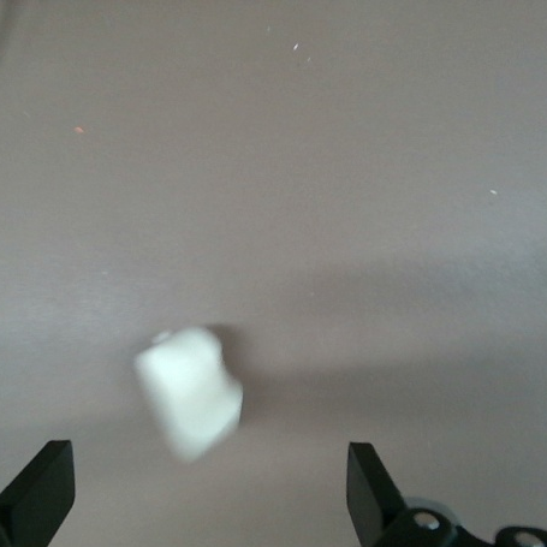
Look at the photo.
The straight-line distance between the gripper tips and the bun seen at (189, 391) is 143 mm.
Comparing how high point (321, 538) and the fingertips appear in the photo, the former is lower.
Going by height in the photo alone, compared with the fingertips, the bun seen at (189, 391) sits higher.
